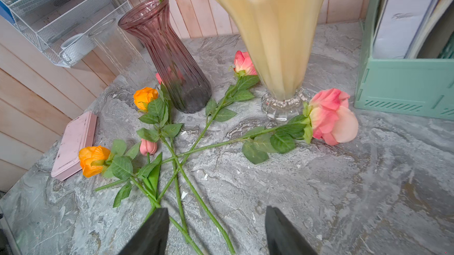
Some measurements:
To drag a selection box from the center of the purple vase to the center of the orange rose at x=91, y=154 in top-origin pixel coordinates, would the y displacement be negative or positive? positive
Printing this photo line by line beginning at the top, would the purple vase start printing later than the orange rose at x=91, y=154? no
Would a gripper starting at the left edge of the image have more or less risk of hitting the purple vase than one at the right edge? more
If the gripper pulled the orange rose at x=91, y=154 sideways toward itself, which way would the orange rose at x=91, y=154 slide, left or right, from the camera's view? right
If the robot turned its wrist camera as little as possible so that the purple vase just slipped out of view, would it turn right or left? right
